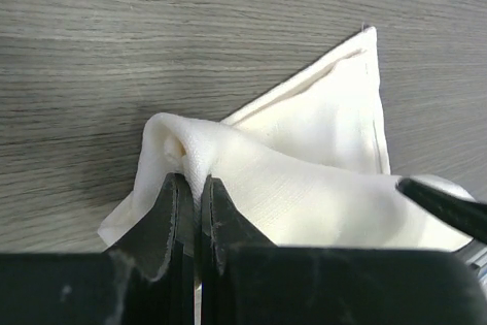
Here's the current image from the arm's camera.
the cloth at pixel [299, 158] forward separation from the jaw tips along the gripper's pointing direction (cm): 4
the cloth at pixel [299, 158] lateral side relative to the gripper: right
